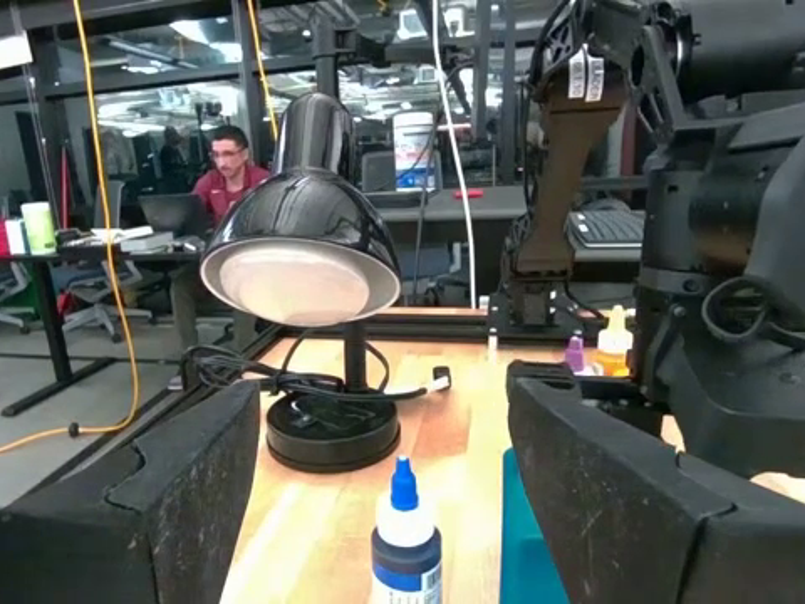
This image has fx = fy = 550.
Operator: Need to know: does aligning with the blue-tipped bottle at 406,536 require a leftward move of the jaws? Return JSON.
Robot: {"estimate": false}
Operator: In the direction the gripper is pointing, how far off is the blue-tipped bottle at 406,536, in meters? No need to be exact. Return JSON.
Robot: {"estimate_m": 0.11}
